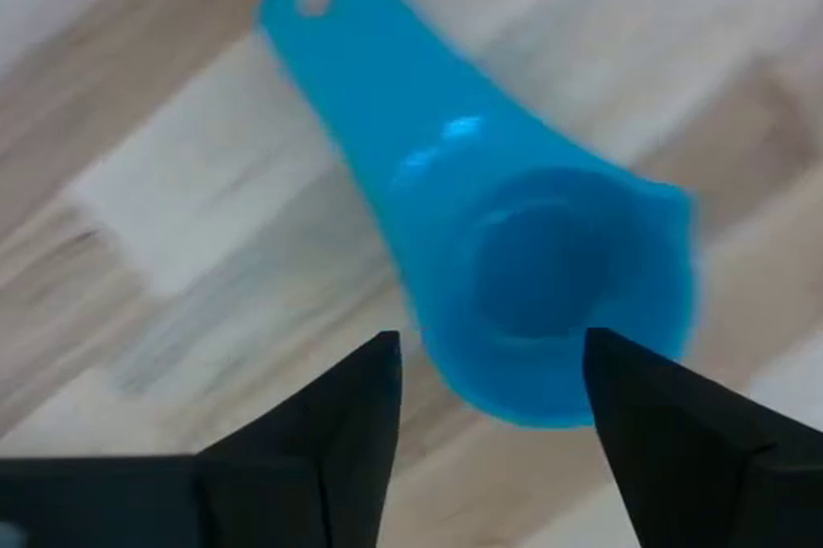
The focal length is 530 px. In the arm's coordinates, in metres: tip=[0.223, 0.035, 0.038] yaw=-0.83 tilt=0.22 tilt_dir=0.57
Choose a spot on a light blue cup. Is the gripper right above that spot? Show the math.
Light blue cup: pixel (541, 240)
Going straight down, the gripper lands at: (479, 321)
Gap right in the image ~ 0.016 m
Gap up in the image ~ 0.021 m
Image right, in the arm's axes = (cos(yaw), sin(yaw)) = (cos(-0.83), sin(-0.83)) = (0.675, -0.738)
Image up, in the arm's axes = (-sin(yaw), cos(yaw)) = (0.738, 0.675)
Move = gap right * image right + gap up * image up = 0.016 * (0.675, -0.738) + 0.021 * (0.738, 0.675) = (0.026, 0.002) m
Target = tip + move = (0.223, 0.035) + (0.026, 0.002) = (0.249, 0.037) m
Distance to move = sqrt(0.026**2 + 0.002**2) = 0.026 m
Lined up (within 0.02 m)? 0.026 >= 0.02, so no
